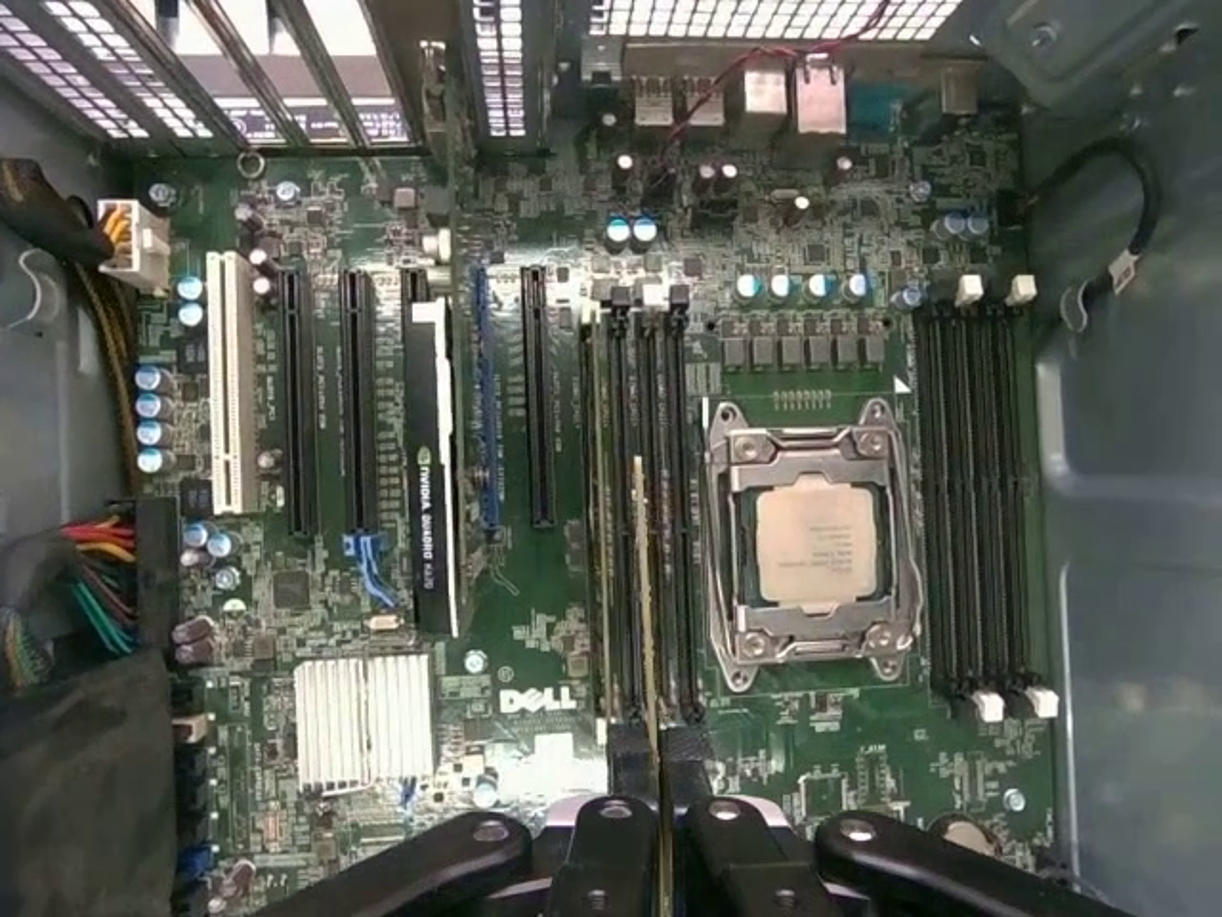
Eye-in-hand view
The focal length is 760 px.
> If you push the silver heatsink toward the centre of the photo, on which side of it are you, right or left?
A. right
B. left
B. left
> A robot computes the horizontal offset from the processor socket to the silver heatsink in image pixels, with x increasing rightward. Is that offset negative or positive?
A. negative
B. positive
A. negative
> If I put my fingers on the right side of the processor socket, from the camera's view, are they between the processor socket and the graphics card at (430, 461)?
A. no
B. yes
A. no
